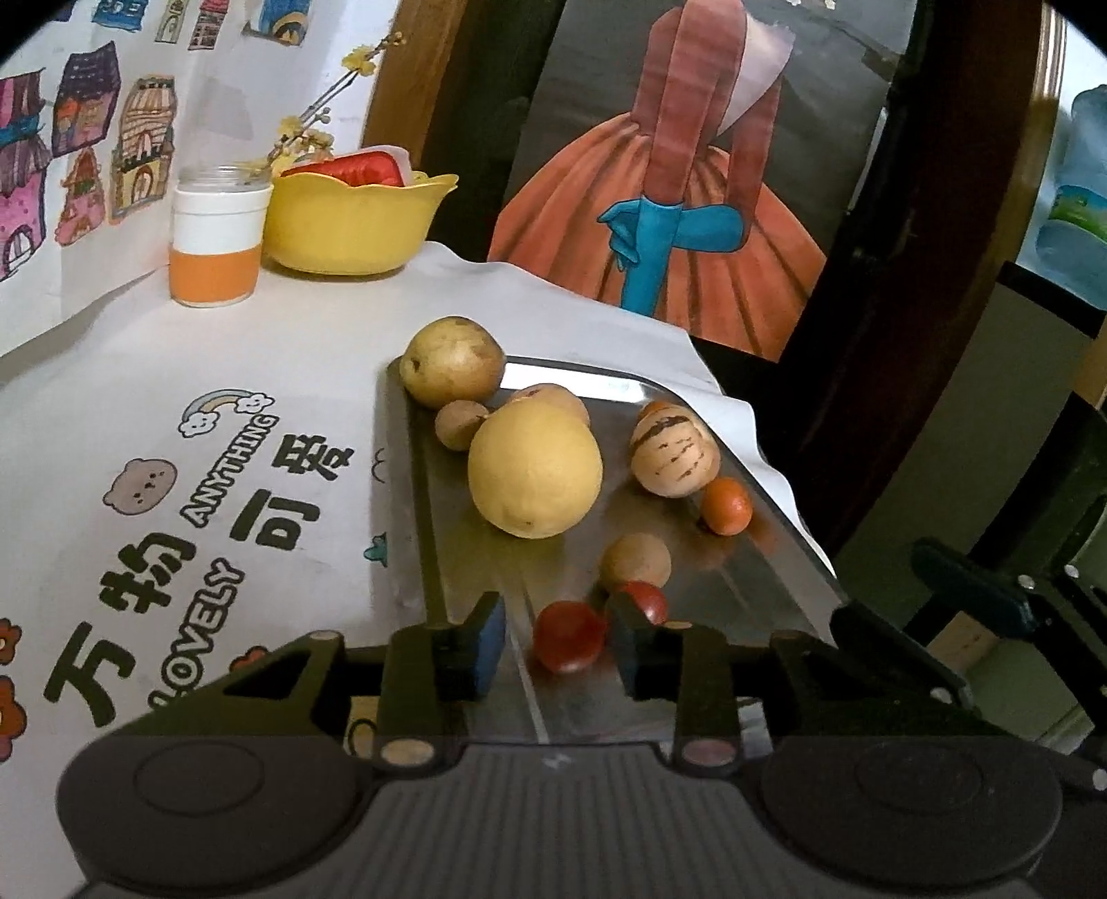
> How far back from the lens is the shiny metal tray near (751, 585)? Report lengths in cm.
23.2 cm or so.
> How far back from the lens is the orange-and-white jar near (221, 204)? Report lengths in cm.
26.7 cm or so.
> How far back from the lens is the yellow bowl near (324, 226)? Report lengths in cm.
35.7 cm or so.
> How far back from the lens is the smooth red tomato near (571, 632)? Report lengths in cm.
16.3 cm or so.
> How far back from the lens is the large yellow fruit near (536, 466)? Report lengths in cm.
19.7 cm or so.
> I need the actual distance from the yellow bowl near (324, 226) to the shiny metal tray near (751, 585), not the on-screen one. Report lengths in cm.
Just about 40.7 cm.
